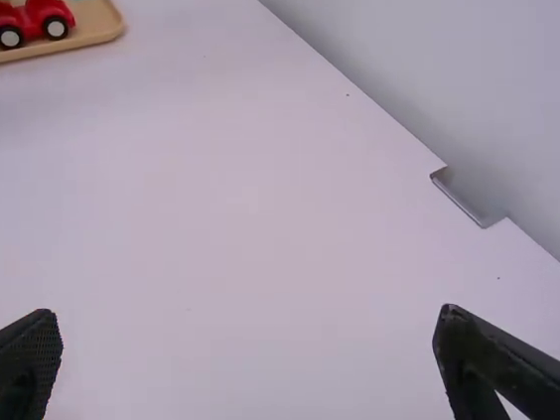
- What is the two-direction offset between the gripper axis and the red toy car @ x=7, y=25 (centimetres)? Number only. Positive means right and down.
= (-25, -5)
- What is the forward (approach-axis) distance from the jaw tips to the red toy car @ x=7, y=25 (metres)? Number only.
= 0.36
